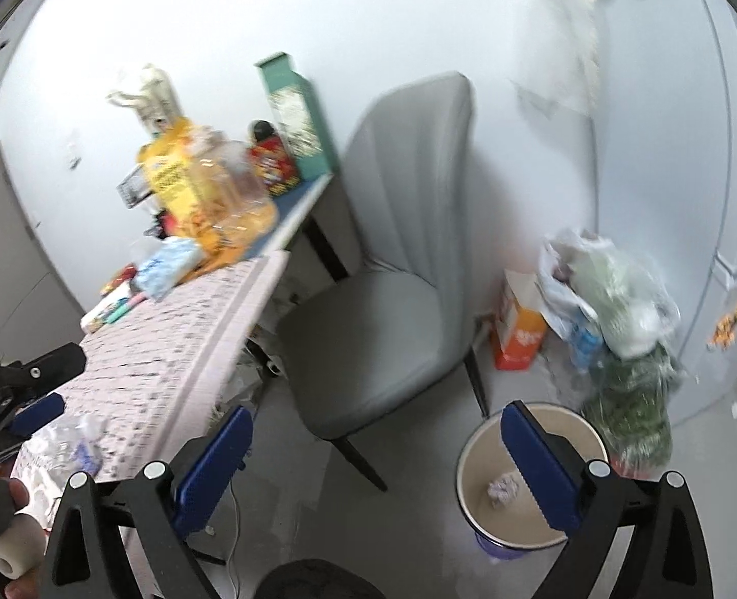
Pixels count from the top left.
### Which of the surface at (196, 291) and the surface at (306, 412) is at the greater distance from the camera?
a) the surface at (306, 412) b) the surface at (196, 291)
a

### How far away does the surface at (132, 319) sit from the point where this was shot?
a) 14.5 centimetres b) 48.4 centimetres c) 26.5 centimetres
b

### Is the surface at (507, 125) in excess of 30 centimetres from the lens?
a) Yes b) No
a

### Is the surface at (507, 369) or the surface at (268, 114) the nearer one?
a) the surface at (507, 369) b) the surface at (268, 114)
b

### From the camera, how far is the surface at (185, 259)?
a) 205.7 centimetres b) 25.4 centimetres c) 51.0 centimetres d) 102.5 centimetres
c

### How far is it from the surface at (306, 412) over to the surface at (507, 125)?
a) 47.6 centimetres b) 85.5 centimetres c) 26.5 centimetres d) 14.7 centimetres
b

